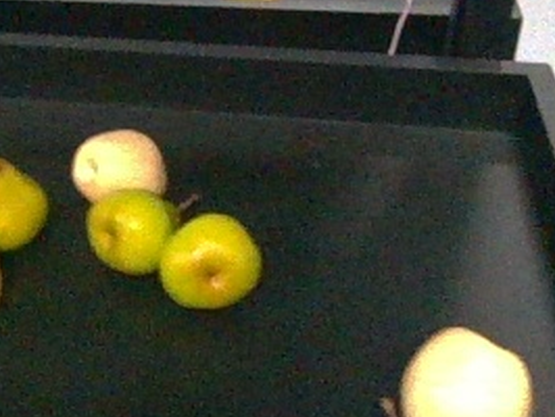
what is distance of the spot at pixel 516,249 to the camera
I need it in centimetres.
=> Approximately 74.0 cm
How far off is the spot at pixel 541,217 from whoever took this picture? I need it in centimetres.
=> Approximately 75.9 cm
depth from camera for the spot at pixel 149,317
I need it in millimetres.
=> Approximately 670 mm
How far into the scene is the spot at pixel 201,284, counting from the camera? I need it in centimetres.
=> Approximately 63.5 cm
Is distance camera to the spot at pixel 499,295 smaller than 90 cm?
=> Yep
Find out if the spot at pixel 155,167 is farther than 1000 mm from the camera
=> Nope
